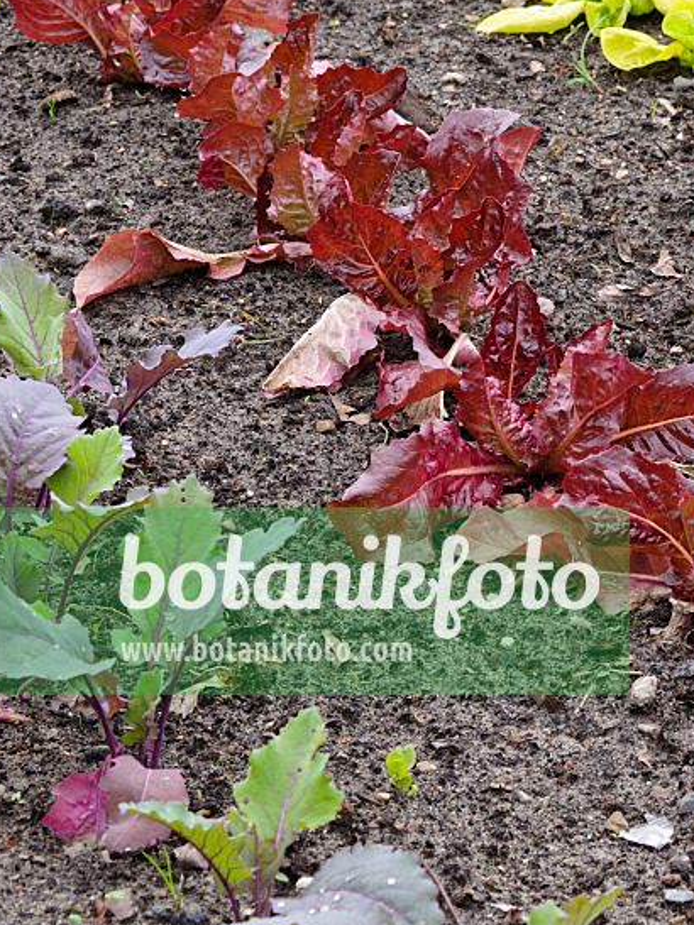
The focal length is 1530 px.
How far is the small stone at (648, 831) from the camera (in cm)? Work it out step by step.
Endpoints: (622, 830), (667, 843)
Real span: about 5.3 cm
Span in the image = sqrt((667 - 622)^2 + (843 - 830)^2) = 47 px
Depth = focal length * real span / span in the image = 1530 * 5.3 / 47 = 172.5 cm
